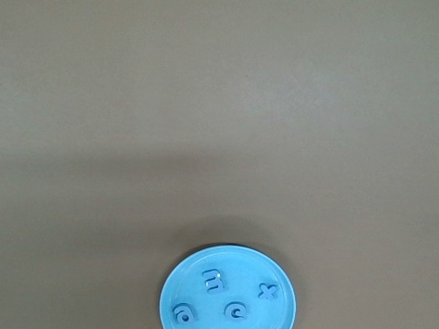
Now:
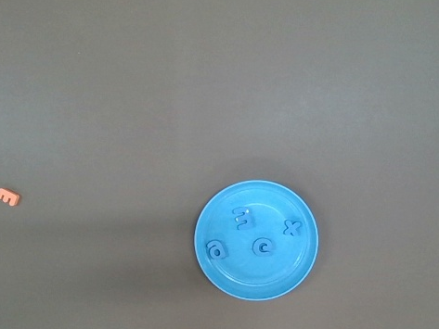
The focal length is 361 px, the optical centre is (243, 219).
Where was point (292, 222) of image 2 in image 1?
[268, 286]
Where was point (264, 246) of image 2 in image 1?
[237, 311]
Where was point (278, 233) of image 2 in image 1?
[253, 296]
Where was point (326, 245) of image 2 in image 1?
[304, 308]
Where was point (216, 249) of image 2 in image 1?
[184, 314]
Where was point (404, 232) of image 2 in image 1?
[388, 294]
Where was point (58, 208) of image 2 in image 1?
[2, 270]
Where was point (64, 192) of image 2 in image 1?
[7, 253]
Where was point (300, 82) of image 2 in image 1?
[278, 134]
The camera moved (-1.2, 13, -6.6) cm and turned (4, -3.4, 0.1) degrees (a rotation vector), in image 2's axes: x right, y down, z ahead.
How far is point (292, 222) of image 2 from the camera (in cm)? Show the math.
Same point in image 1: (268, 286)
Lens distortion: small
Corrected for the turn = (268, 286) rotated by (-4, 3.4, -0.1) degrees = (290, 313)
Shift in y = 313 − 222 = 91 px
Pixels from centre = 313 − 219 = 94 px
Depth = (focal length × move down − pixels from centre × move ahead) ÷ shift = (361 × 13 − 94 × (-6.6)) ÷ 91 = (4693 − (-620.4)) ÷ 91 = 5313.4 ÷ 91 = 58.4 cm
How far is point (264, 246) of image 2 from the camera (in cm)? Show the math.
Same point in image 1: (237, 311)
Lens distortion: small
Corrected for the turn = (237, 311) rotated by (-4, 3.4, -0.1) degrees = (259, 338)
Shift in y = 338 − 246 = 92 px
Pixels from centre = 338 − 219 = 119 px
Depth = (focal length × move down − pixels from centre × move ahead) ÷ shift = (361 × 13 − 119 × (-6.6)) ÷ 92 = (4693 − (-785.4)) ÷ 92 = 5478.4 ÷ 92 = 59.5 cm
